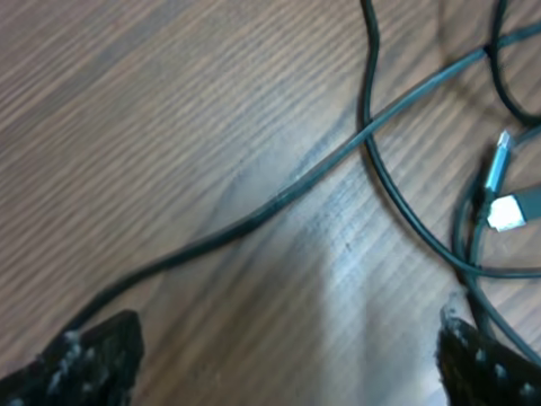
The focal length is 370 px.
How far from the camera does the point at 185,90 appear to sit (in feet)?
0.59

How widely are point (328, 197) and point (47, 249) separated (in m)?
0.13

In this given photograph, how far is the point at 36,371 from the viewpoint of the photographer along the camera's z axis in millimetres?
65

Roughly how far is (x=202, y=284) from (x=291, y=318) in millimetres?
42

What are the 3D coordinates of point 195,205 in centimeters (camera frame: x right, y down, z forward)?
(-3.4, 0.1, 17.2)

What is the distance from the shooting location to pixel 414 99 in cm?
17.2

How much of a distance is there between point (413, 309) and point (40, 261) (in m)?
0.17

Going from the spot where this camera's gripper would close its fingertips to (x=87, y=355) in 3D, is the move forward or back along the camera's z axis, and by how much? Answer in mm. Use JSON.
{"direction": "back", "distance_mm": 22}

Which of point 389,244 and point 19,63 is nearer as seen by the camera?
point 389,244

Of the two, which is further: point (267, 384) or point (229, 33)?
point (229, 33)

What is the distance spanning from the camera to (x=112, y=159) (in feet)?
0.58

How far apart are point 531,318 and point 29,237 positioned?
0.757 feet

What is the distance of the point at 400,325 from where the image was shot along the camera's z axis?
0.16 metres

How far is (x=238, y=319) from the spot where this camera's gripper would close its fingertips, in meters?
0.07

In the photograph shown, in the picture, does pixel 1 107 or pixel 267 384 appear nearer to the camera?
pixel 267 384

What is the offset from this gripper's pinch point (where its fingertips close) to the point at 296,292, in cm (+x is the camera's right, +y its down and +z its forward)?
(0.6, 0.6, 6.8)

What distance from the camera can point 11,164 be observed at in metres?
0.18

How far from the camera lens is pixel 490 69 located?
0.17m

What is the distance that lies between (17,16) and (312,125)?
0.16 metres

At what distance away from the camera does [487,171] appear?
16.3 centimetres

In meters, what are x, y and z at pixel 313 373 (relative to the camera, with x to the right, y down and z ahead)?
(0.019, 0.074, 0.158)

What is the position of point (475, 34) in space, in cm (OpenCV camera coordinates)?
(10.2, -8.4, 17.5)

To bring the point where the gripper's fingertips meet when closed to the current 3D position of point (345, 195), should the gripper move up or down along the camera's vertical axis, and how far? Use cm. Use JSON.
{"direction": "up", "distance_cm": 3.7}

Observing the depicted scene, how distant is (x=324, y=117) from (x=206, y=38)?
0.07 meters

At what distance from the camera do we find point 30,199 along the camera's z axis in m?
0.18
